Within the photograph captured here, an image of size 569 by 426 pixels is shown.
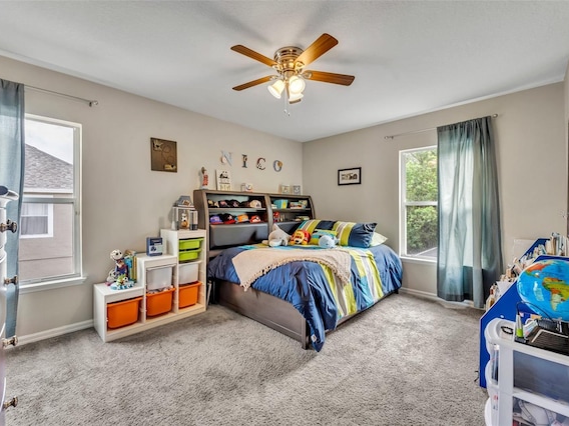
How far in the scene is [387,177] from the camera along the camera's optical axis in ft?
13.0

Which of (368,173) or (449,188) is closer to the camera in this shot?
(449,188)

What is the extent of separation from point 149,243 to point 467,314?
355 centimetres

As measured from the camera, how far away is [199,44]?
2032 mm

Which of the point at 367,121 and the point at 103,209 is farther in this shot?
the point at 367,121

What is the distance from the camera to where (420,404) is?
1664 mm

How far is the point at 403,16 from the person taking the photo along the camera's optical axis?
1779 mm

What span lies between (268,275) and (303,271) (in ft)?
1.29

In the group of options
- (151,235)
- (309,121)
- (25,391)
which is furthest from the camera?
(309,121)

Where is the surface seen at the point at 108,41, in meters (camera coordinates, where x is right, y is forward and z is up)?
(-1.34, 1.97, 1.30)

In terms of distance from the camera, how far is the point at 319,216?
4804mm

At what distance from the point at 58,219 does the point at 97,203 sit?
0.35 meters

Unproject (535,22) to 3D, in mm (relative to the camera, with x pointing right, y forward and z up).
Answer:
(1686, 1881, 1287)

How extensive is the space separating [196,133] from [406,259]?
333 cm

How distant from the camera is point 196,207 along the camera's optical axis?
341cm

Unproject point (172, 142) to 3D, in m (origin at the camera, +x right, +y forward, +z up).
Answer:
(-1.38, 3.23, 0.87)

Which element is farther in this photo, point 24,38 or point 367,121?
point 367,121

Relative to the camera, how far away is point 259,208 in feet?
13.1

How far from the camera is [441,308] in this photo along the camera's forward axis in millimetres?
3222

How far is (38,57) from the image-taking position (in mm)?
2174

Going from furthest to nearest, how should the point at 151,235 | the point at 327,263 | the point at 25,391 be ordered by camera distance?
the point at 151,235 > the point at 327,263 > the point at 25,391

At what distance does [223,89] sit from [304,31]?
3.97 ft

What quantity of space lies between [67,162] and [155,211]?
0.95 meters
